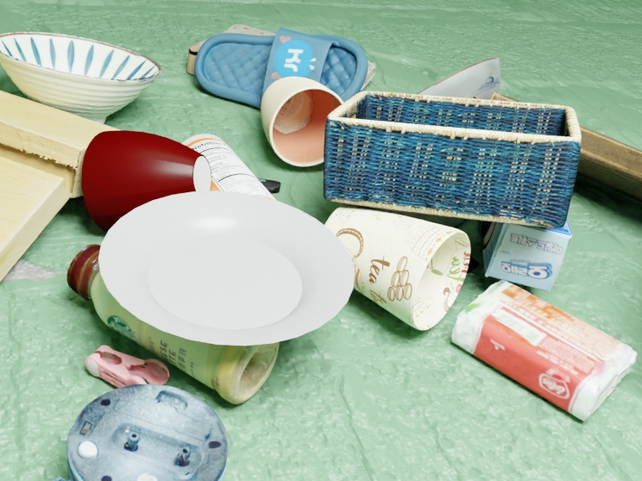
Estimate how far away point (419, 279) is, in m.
0.68
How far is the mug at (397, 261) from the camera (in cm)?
63.7
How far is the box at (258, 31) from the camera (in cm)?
102.8
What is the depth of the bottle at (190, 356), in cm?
55.9
